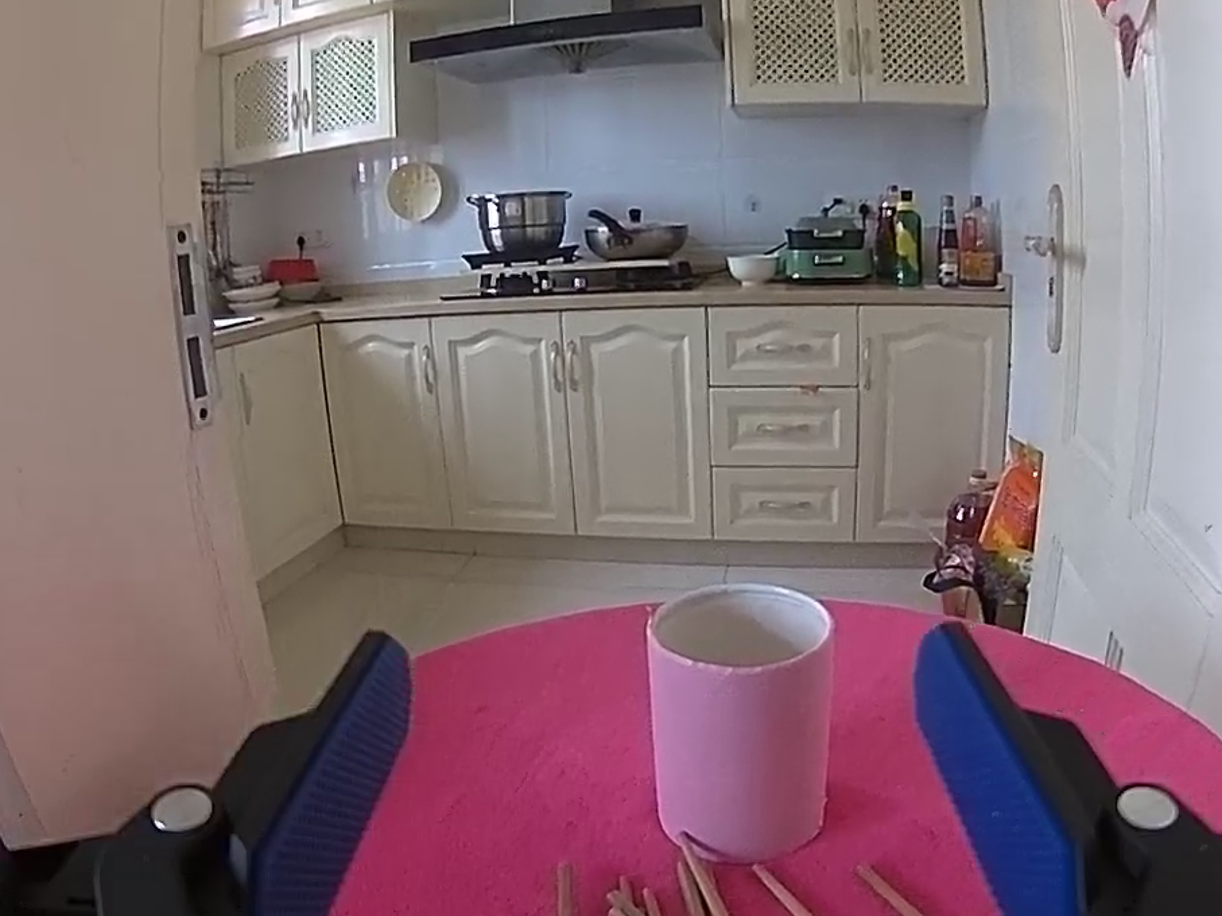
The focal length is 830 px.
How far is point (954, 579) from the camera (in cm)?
157.6
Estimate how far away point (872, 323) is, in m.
2.054
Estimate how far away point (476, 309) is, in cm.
224.4
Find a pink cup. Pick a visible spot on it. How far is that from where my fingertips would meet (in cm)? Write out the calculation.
Where the fingertips would meet: at (661, 645), depth ≈ 13.1 cm
Pink cup: at (768, 756), depth ≈ 32.0 cm
Forward = object depth - fingertip depth = 32.0 - 13.1 = 18.9 cm
Right of the fingertips ≈ 4.3 cm
Down from the fingertips ≈ 9.9 cm
Distance = √(forward² + right² + down²) = √(18.9² + 4.3² + 9.9²) = 21.8 cm
